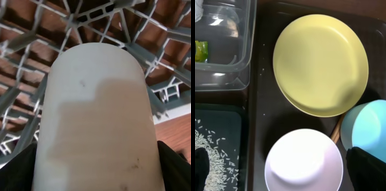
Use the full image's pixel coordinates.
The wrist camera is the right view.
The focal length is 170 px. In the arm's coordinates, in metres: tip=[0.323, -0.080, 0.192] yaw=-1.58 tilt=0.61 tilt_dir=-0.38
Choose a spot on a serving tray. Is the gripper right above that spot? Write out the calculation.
Serving tray: pixel (265, 106)
Where the gripper would land: (246, 128)
Error right in the image ~ 0.031 m
Error up in the image ~ 0.037 m
Image right, in the arm's axes = (cos(yaw), sin(yaw)) = (cos(-1.58), sin(-1.58)) = (-0.009, -1.000)
Image up, in the arm's axes = (-sin(yaw), cos(yaw)) = (1.000, -0.009)
Move = error right * image right + error up * image up = 0.031 * (-0.009, -1.000) + 0.037 * (1.000, -0.009) = (0.037, -0.031) m
New position = tip + move = (0.323, -0.080) + (0.037, -0.031) = (0.360, -0.111) m
Length of the move = sqrt(0.037**2 + (-0.031)**2) = 0.048 m
Lined up (within 0.02 m)? 0.048 >= 0.02, so no
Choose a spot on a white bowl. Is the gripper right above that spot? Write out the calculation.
White bowl: pixel (303, 162)
Where the gripper would land: (246, 128)
Error right in the image ~ 0.100 m
Error up in the image ~ -0.059 m
Image right, in the arm's axes = (cos(yaw), sin(yaw)) = (cos(-1.58), sin(-1.58)) = (-0.009, -1.000)
Image up, in the arm's axes = (-sin(yaw), cos(yaw)) = (1.000, -0.009)
Move = error right * image right + error up * image up = 0.100 * (-0.009, -1.000) + (-0.059) * (1.000, -0.009) = (-0.060, -0.099) m
New position = tip + move = (0.323, -0.080) + (-0.060, -0.099) = (0.263, -0.179) m
Length of the move = sqrt((-0.060)**2 + (-0.099)**2) = 0.116 m
Lined up (within 0.02 m)? 0.116 >= 0.02, so no
